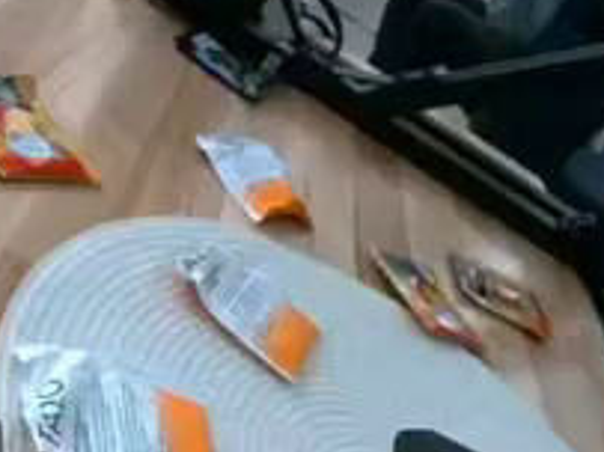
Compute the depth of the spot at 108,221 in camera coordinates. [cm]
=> 44 cm
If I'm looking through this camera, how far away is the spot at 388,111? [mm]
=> 768 mm
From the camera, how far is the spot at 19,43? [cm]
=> 53 cm
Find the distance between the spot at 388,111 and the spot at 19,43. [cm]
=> 33 cm
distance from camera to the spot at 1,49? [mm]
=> 511 mm
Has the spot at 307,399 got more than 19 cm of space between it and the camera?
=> yes
